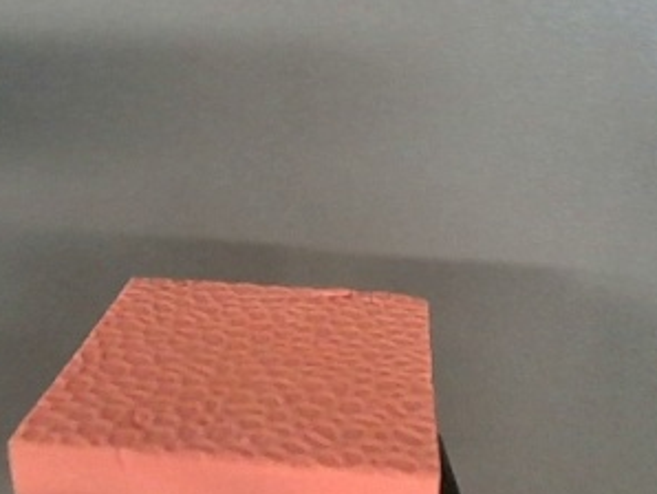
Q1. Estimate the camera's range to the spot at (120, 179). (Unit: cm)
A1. 22.3 centimetres

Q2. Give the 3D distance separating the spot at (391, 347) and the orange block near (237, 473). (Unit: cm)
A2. 4.1 centimetres

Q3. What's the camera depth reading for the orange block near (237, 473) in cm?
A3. 11.3 centimetres

